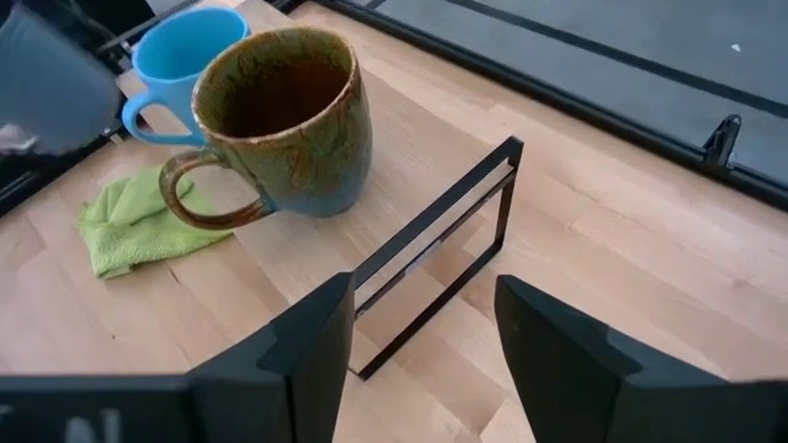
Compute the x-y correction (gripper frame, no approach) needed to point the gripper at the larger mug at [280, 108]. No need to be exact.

The in-plane displacement from the gripper axis to the larger mug at [280, 108] amounts to 9 centimeters left and 3 centimeters up.

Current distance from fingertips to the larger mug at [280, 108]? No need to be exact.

From the fingertips, the distance to the larger mug at [280, 108] comes to 22 centimeters.

